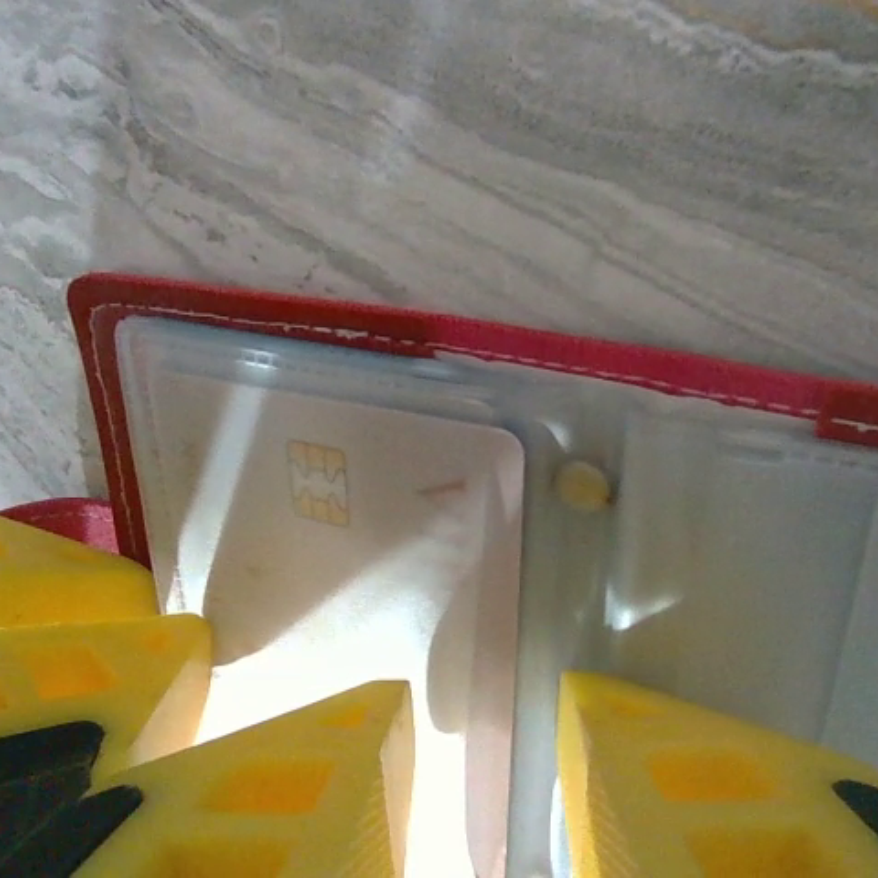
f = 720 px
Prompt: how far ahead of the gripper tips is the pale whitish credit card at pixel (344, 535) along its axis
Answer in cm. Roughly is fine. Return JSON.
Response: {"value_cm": 1}

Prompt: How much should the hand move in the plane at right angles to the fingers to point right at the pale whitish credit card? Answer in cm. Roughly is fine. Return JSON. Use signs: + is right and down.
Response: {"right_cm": -2, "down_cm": -2}

